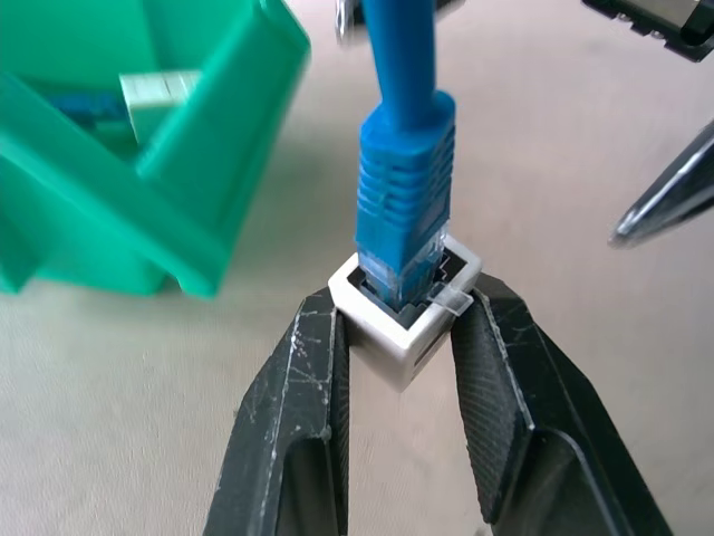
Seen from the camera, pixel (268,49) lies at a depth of 16 centimetres.
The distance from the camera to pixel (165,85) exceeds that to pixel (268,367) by 9 centimetres.
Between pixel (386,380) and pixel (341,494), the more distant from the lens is pixel (386,380).
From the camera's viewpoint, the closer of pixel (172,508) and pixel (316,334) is pixel (316,334).
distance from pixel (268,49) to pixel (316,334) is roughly 12 centimetres
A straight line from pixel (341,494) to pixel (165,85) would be 15 centimetres long.
